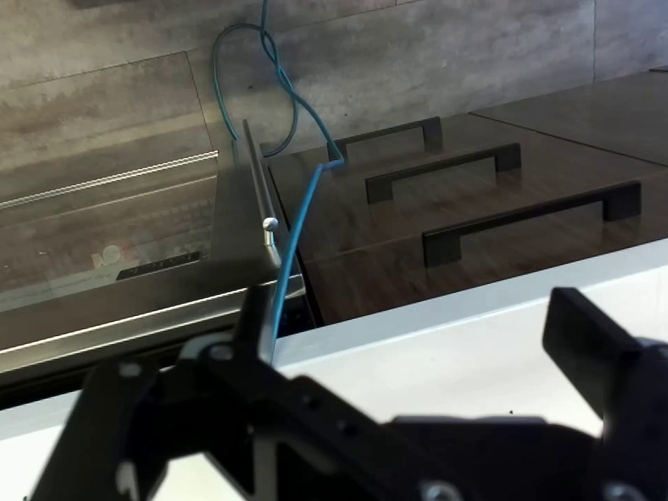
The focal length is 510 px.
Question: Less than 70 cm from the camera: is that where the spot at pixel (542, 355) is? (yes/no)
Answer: yes

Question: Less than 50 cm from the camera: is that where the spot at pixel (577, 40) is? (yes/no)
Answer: no

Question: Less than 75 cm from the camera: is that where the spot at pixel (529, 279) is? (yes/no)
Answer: yes

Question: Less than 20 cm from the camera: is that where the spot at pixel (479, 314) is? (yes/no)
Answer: no

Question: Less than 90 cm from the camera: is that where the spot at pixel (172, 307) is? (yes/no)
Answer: yes

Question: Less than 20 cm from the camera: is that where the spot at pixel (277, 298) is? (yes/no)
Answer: no

